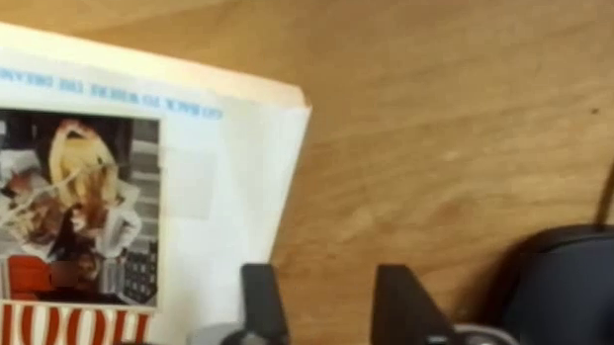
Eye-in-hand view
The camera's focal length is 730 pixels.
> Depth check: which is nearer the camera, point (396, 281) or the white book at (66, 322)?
point (396, 281)
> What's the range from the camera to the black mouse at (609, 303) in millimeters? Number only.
210
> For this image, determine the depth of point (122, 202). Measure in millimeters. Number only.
182
